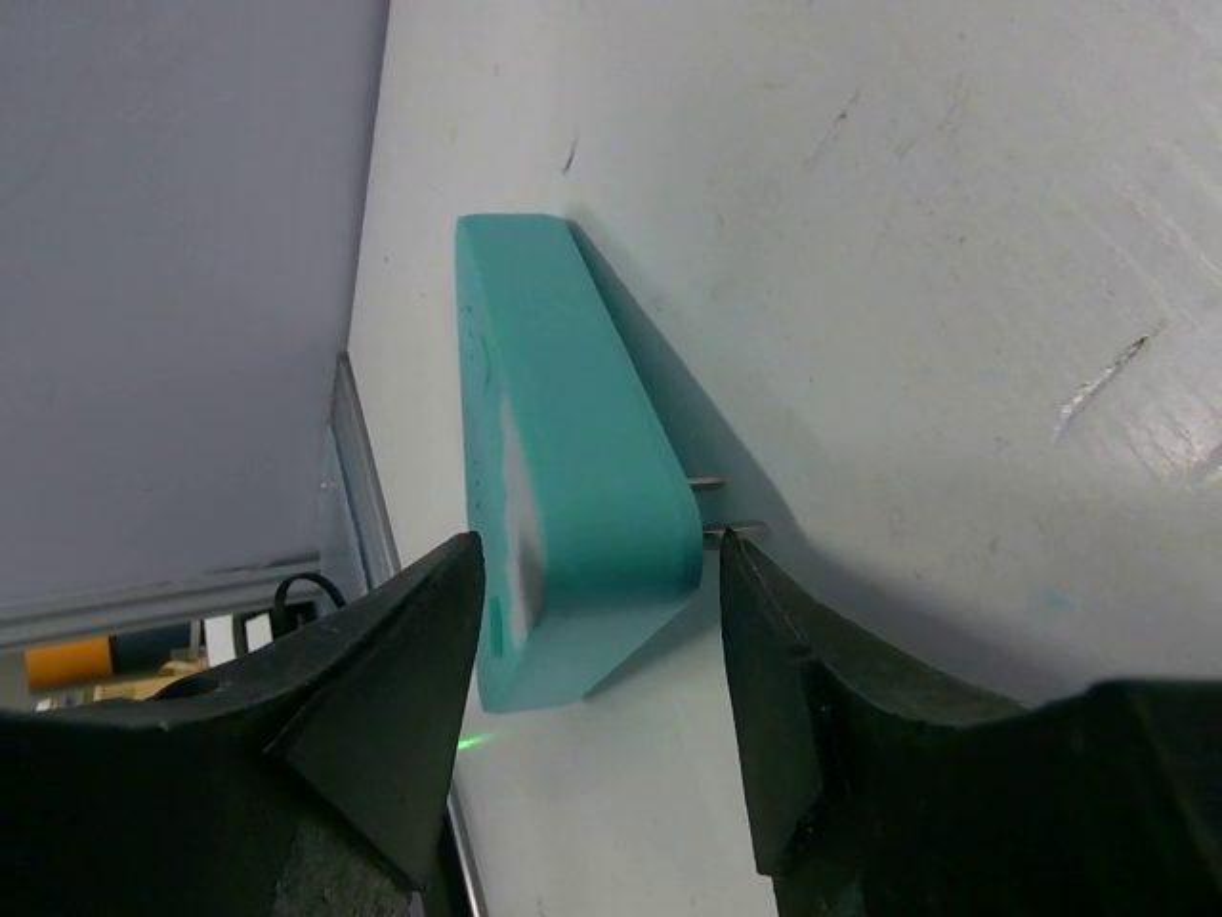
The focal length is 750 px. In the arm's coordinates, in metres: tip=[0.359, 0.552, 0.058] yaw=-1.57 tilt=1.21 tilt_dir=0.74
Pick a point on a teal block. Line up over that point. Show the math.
Teal block: at (583, 511)
Where the gripper would land: (599, 547)
Gap right in the image ≈ 0.011 m (as if seen from straight overhead; perspective puts the point's pixel left of the landing spot)
Gap up in the image ≈ 0.010 m
Image right, in the arm's axes = (cos(yaw), sin(yaw)) = (cos(-1.57), sin(-1.57)) = (0.001, -1.000)
Image up, in the arm's axes = (-sin(yaw), cos(yaw)) = (1.000, 0.001)
Move = gap right × image right + gap up × image up = 0.011 × (0.001, -1.000) + 0.010 × (1.000, 0.001) = (0.010, -0.011) m
New position = tip + move = (0.359, 0.552) + (0.010, -0.011) = (0.369, 0.541) m
Distance to move = √(0.010² + (-0.011)²) = 0.015 m
Lined up before the move (within 0.02 m)? 0.015 < 0.02, so yes
